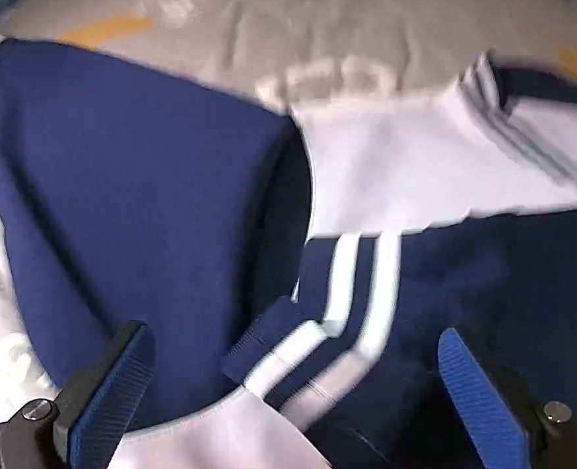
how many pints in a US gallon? 8 pints
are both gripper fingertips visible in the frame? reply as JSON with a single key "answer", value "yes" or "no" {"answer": "yes"}
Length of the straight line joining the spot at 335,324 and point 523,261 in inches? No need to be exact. The distance is about 5in.
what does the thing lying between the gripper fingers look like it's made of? It looks like it's made of soft fabric.
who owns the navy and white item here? I can't tell from the photo who owns it.
